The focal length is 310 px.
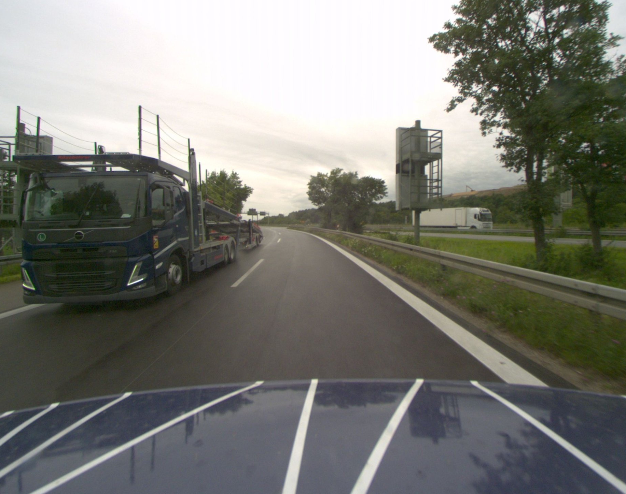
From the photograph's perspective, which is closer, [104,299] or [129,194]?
[104,299]

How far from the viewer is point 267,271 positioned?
11.0m

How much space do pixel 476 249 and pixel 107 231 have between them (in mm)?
20813

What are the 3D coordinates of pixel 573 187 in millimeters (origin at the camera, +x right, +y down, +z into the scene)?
(11649, -2664, 13703)

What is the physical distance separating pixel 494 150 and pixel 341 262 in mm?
6465

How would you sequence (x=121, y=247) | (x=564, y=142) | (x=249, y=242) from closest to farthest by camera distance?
(x=121, y=247) < (x=564, y=142) < (x=249, y=242)

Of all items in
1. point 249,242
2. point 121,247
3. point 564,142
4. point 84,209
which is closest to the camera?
point 121,247

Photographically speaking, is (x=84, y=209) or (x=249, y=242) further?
(x=249, y=242)

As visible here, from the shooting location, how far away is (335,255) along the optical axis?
14.7 meters

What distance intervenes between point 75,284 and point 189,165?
3834 millimetres

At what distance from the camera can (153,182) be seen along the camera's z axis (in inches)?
249

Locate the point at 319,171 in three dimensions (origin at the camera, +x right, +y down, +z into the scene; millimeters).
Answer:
(879, -11258, 45580)

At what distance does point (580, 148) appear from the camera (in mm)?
14139

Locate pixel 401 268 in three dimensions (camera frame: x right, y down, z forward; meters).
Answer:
(2.55, 0.61, 9.05)

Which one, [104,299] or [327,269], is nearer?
[104,299]

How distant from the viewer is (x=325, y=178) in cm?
4410

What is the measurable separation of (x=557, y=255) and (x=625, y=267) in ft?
30.2

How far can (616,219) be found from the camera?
1312 centimetres

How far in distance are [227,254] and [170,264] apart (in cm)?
500

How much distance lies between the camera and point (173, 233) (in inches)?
276

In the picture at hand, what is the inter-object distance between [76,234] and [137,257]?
115 cm

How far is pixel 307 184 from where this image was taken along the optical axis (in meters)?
43.5

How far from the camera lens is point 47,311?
674cm
